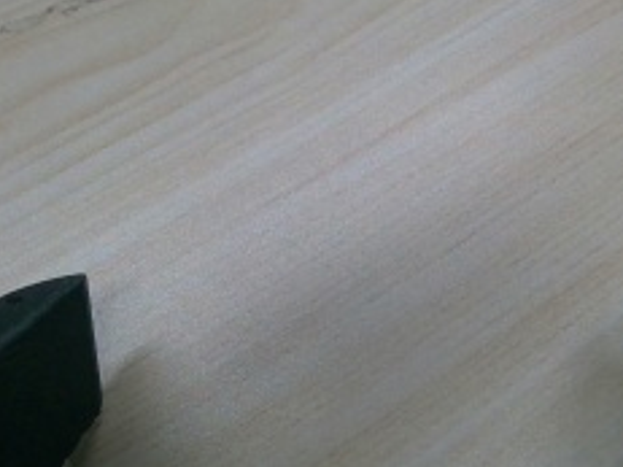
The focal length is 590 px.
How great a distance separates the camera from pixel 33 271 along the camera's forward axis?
4.38 inches

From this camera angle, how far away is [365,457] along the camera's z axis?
0.308 feet

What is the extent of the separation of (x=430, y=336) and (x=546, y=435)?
0.025m

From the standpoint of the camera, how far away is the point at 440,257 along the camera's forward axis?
0.111m

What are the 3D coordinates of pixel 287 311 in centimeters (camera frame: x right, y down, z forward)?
(-0.4, 1.4, 10.6)

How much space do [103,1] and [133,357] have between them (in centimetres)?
9.1

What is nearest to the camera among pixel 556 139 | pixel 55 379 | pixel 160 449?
pixel 55 379

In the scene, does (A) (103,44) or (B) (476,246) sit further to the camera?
(A) (103,44)

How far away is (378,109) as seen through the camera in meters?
0.128

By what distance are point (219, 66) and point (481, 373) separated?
0.286 ft

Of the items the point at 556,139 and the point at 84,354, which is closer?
the point at 84,354

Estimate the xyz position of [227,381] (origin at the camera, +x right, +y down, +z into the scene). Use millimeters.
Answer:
(-14, 26, 100)

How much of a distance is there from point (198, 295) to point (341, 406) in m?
0.033

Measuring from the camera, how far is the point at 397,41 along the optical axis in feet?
0.451

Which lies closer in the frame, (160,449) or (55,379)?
(55,379)

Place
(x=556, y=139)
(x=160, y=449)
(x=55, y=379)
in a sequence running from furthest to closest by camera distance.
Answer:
(x=556, y=139) > (x=160, y=449) > (x=55, y=379)

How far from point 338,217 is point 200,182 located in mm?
29

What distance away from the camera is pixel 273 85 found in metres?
0.132

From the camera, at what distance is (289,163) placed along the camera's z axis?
0.399 feet

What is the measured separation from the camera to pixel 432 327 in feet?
0.342

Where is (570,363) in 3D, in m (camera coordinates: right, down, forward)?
(0.046, 0.023, 0.100)

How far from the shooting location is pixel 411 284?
4.26 inches
